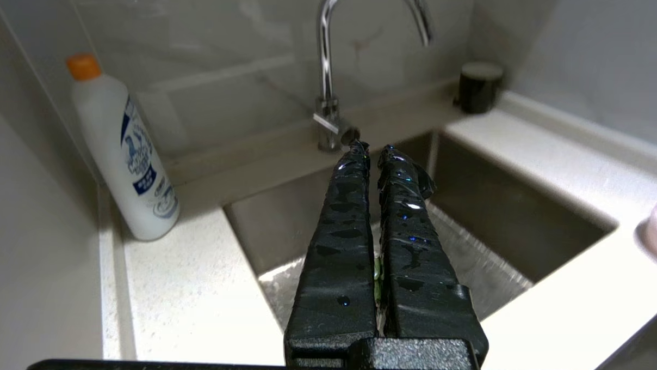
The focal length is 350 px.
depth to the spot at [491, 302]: 0.657 m
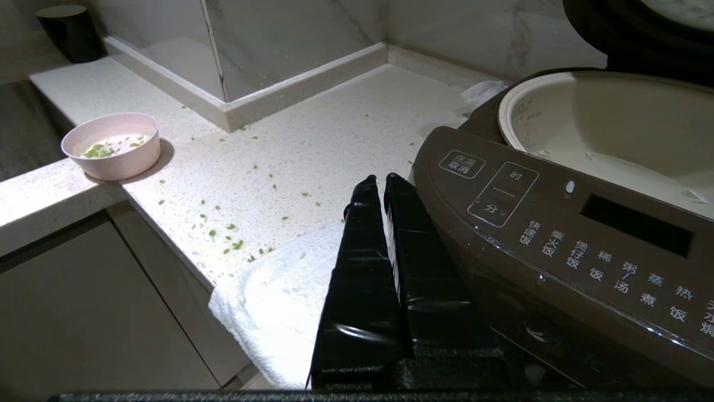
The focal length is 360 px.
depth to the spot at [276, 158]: 0.526 m
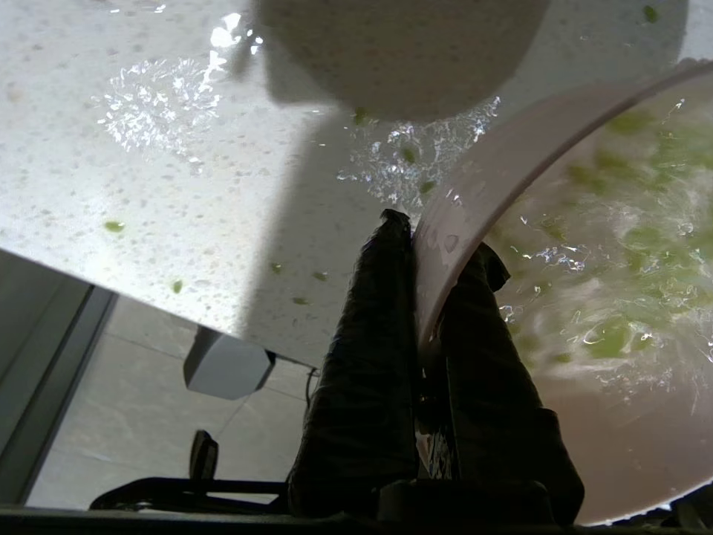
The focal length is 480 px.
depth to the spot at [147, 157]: 0.219 m
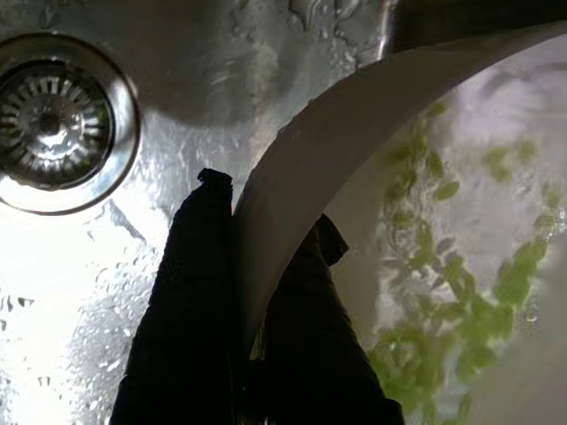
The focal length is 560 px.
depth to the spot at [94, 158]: 0.382 m
